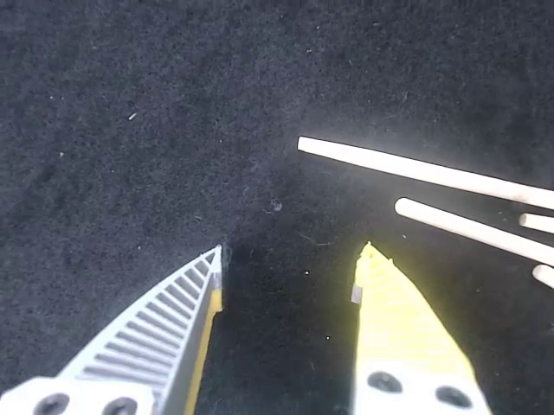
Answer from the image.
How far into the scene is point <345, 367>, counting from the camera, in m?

0.112m

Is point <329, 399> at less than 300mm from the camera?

yes

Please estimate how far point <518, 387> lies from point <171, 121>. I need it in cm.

12.6cm

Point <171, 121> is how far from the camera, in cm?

11.0cm

